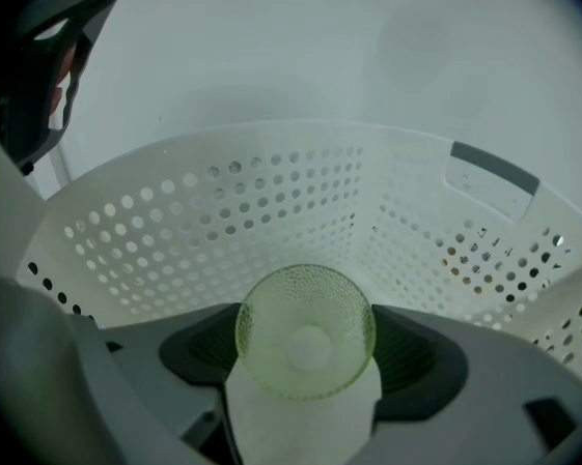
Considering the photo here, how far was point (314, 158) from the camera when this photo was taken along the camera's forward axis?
0.437 ft

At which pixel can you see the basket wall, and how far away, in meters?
[182,237], 0.117 meters

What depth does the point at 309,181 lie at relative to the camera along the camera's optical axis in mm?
144

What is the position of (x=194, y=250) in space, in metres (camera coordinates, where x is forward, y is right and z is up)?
(0.127, -0.084, -0.016)

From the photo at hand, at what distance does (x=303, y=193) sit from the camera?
14.8cm

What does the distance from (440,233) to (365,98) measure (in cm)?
48.7

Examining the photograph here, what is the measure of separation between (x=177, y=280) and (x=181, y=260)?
0.024m

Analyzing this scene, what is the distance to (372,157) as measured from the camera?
0.517 ft

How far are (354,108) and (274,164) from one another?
519 millimetres

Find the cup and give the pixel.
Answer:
(305, 324)

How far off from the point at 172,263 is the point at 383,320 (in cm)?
16.2

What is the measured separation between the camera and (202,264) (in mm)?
137

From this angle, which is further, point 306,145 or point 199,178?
point 306,145

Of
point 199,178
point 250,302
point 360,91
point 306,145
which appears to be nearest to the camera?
point 250,302

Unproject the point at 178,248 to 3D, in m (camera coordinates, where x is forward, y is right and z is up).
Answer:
(0.119, -0.095, -0.013)

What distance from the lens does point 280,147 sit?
114 millimetres

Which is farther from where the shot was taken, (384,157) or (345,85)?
(345,85)

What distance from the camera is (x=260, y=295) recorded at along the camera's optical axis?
0.085m

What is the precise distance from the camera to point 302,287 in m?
0.095
